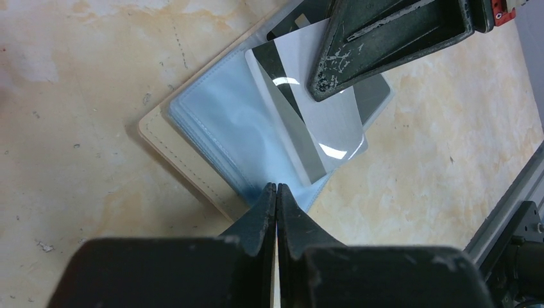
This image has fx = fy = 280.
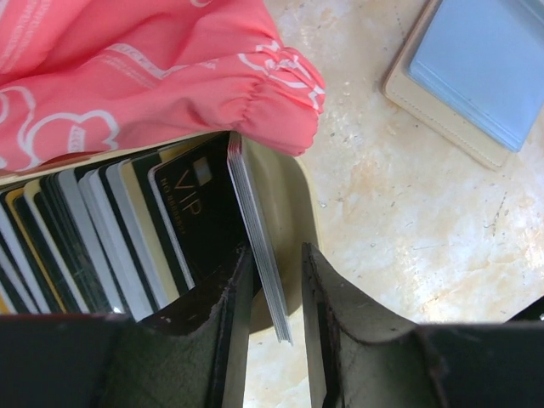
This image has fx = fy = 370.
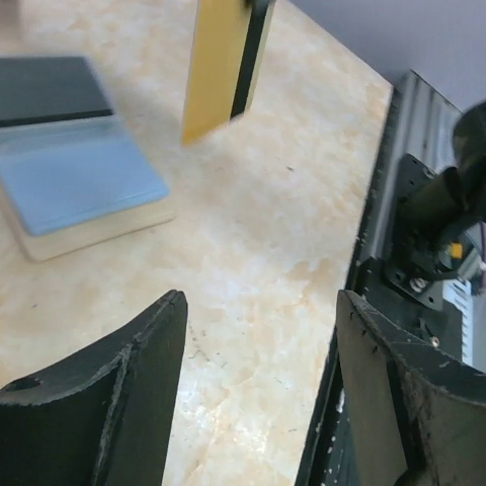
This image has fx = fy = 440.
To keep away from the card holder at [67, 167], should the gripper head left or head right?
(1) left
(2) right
(2) right

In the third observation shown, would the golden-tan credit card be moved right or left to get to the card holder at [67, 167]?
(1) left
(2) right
(1) left

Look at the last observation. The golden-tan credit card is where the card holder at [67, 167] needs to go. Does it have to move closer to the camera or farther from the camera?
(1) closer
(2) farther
(1) closer

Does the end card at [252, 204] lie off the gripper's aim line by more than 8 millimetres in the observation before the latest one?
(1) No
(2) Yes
(2) Yes

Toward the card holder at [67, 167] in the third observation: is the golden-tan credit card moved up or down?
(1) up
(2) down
(2) down

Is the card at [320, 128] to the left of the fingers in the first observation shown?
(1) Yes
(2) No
(2) No

